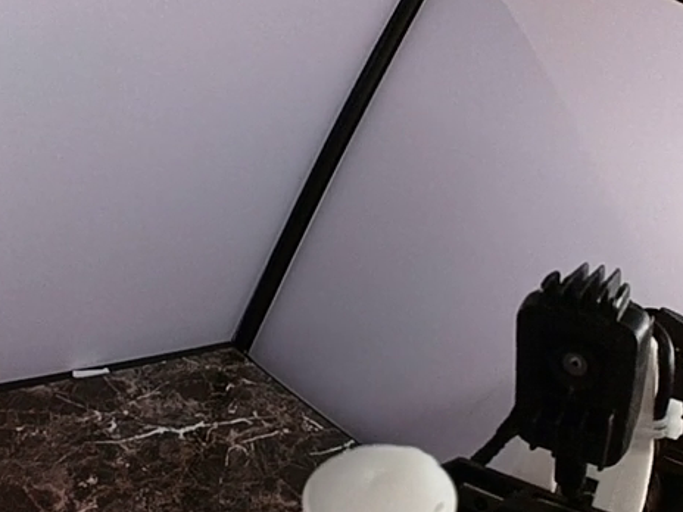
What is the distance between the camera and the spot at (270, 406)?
Roughly 81.6 cm.
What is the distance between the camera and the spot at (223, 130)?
Roughly 71.3 cm.
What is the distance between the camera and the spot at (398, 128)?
Roughly 89.4 cm.
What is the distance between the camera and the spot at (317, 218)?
Roughly 97.2 cm.
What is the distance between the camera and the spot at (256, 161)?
Roughly 81.3 cm.
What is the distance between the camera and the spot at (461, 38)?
Roughly 83.7 cm.
